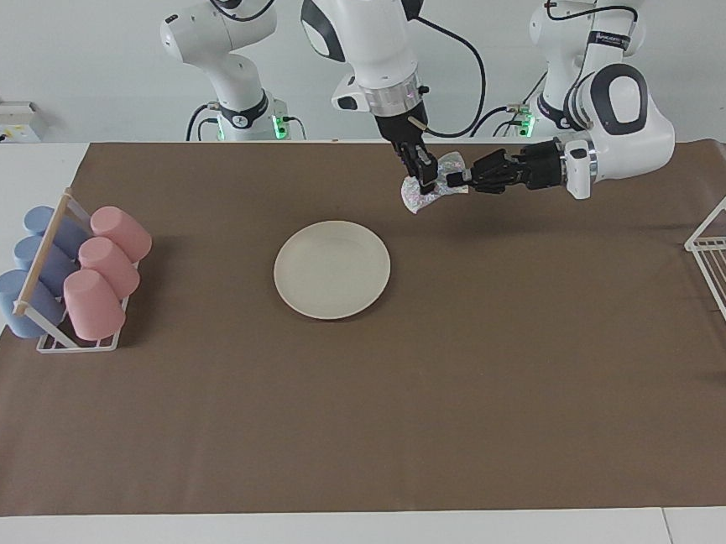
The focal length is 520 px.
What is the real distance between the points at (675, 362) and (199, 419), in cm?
83.8
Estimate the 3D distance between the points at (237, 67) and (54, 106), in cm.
110.8
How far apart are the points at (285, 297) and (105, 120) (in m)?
1.420
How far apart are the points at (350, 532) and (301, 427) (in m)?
0.178
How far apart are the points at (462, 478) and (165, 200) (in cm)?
83.6
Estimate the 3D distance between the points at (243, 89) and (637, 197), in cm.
94.4
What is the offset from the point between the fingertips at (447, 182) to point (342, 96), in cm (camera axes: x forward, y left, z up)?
-12.0, 15.9, 10.8
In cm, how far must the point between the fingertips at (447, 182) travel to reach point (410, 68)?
22.7
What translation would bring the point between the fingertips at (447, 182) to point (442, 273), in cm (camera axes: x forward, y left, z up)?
19.2, -0.6, -16.1
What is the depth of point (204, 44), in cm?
108.6
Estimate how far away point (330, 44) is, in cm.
66.8
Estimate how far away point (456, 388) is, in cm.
89.9
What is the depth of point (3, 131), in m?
1.852
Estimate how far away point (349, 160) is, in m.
1.211
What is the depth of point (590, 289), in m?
1.016
